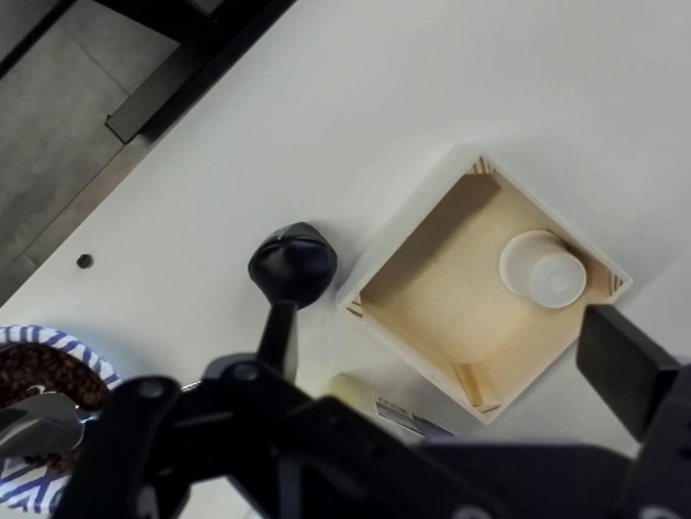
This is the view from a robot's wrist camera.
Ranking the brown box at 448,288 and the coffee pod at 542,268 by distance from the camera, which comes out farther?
the brown box
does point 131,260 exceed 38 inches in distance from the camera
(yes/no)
no
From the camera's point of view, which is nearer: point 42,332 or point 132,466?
point 132,466
